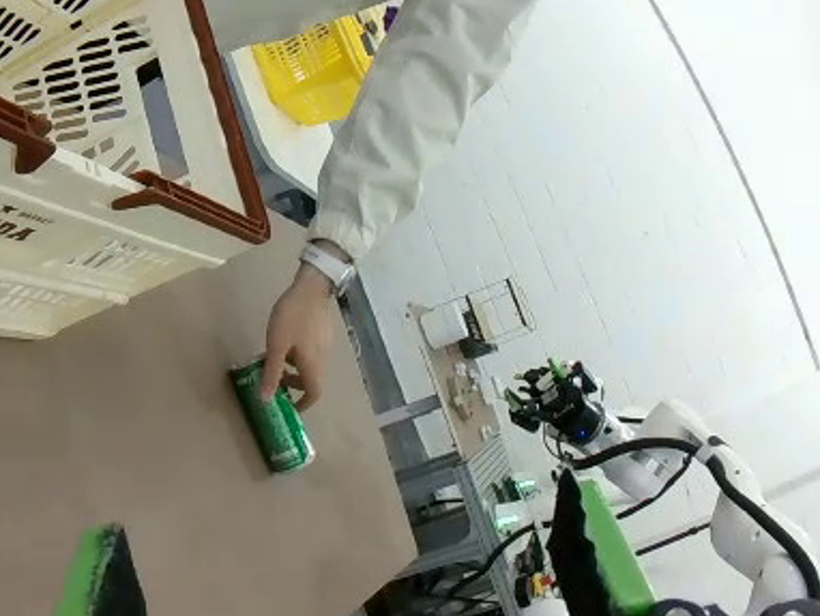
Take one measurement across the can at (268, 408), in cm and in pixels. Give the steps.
True span ≈ 12.9 cm
Edge pixels: (250, 364), (295, 470)
Span in the image = √((295 − 250)² + (470 − 364)²) = 115 px
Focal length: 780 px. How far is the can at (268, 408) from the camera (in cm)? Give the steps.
Depth = focal length × true span ÷ span in the image = 780 × 12.9 ÷ 115 = 87.5 cm
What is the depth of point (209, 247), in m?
0.50
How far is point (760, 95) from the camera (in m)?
3.81
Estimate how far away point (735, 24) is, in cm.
388.0
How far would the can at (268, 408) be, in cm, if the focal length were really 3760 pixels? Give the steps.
Depth = focal length × true span ÷ span in the image = 3760 × 12.9 ÷ 115 = 421.8 cm
